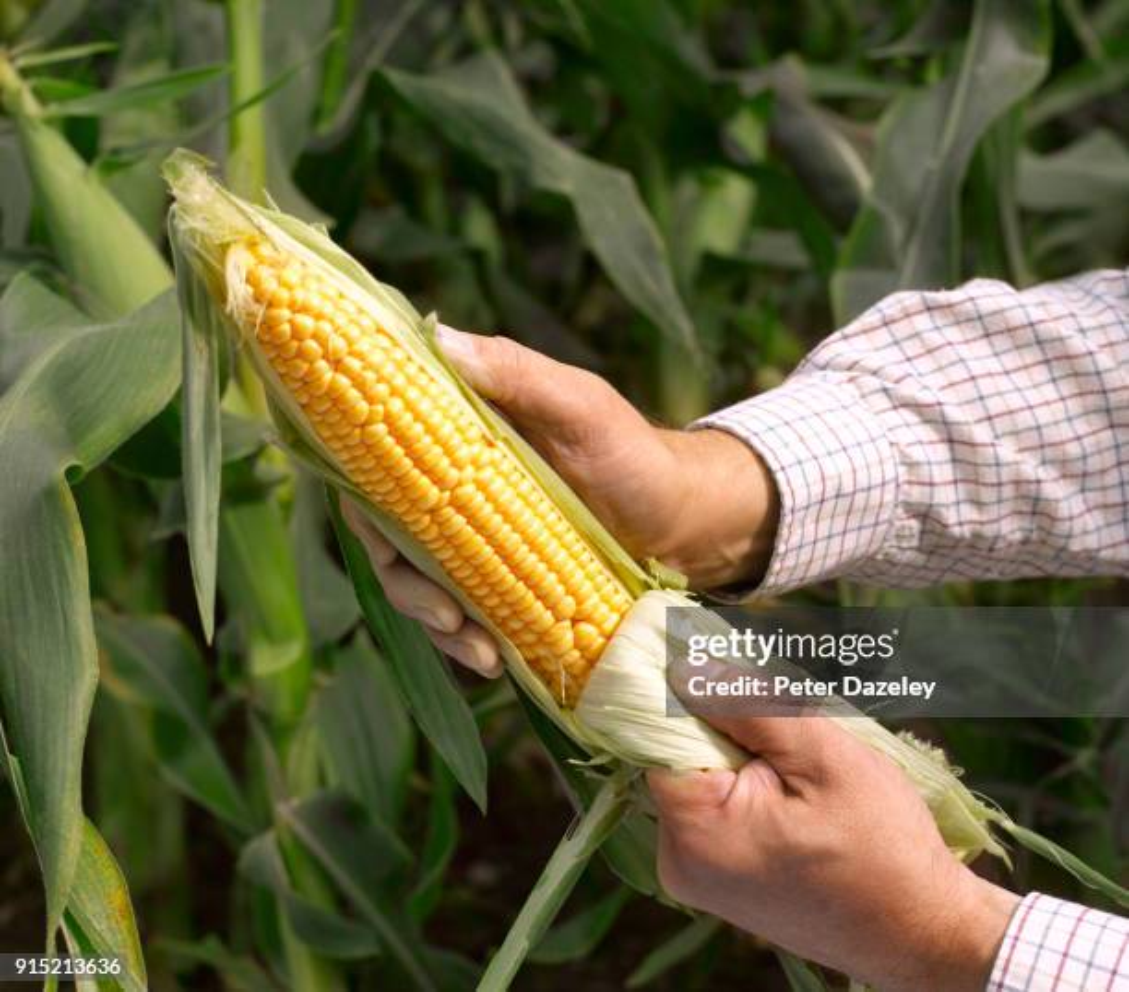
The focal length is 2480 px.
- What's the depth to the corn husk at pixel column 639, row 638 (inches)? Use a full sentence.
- The distance between the lens and the corn husk at pixel column 639, row 638 is 35.3 inches.
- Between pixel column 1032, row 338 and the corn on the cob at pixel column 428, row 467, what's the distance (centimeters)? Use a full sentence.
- Pixel column 1032, row 338 and the corn on the cob at pixel column 428, row 467 are 31.9 centimeters apart.
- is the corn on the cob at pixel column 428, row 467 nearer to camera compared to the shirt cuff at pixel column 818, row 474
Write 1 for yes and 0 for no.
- 1
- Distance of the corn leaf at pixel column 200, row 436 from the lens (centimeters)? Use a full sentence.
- The corn leaf at pixel column 200, row 436 lies at roughly 86.4 centimeters from the camera.
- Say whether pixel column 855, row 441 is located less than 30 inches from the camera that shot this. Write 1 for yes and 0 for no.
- 0
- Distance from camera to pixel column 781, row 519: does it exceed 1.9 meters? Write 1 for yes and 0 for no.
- 0
